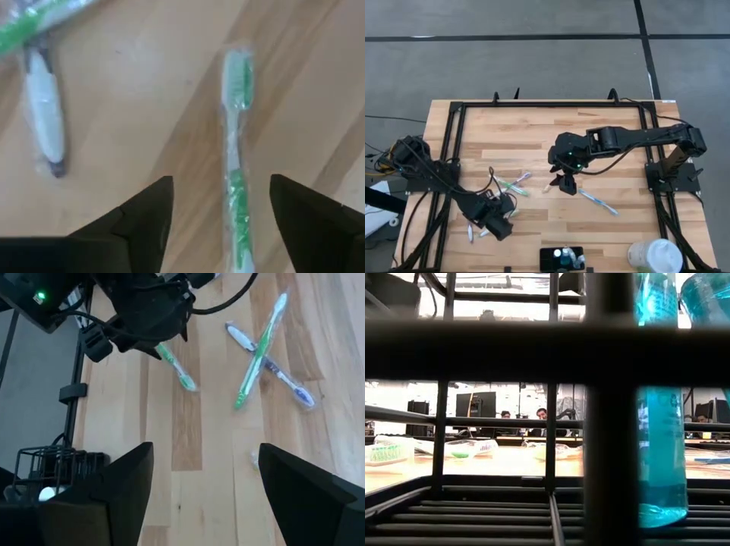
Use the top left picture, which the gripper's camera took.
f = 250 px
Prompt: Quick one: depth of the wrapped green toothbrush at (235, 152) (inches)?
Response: 5.7in.

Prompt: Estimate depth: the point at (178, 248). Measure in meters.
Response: 0.155m.

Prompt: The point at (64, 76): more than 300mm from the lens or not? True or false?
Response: False.

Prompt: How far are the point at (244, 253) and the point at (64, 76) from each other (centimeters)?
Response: 15.0cm.

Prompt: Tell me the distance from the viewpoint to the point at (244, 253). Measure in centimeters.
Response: 14.9cm.

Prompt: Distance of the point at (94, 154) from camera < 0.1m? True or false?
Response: False.

